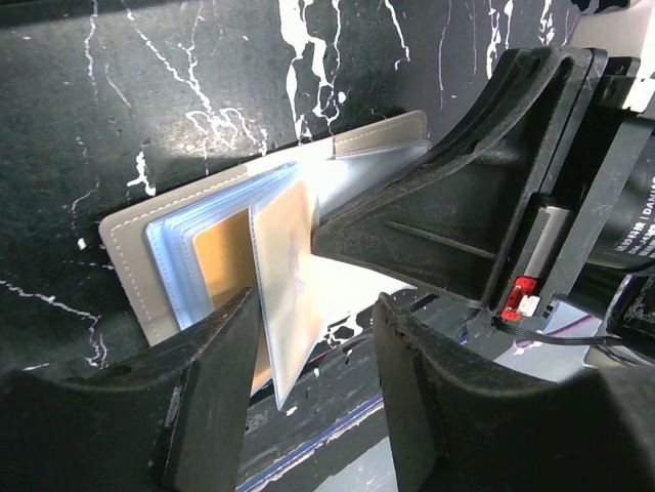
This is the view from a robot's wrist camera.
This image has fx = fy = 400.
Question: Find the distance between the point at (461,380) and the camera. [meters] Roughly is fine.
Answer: 0.07 m or so.

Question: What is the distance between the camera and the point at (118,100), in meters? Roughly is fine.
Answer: Roughly 0.13 m from the viewpoint.

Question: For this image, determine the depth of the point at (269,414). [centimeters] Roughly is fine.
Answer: It's about 24 cm away.

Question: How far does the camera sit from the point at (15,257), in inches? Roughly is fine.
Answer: 5 in from the camera.

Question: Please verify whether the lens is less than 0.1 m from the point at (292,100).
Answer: no

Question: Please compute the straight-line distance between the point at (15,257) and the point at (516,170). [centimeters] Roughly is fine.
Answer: They're about 18 cm apart.

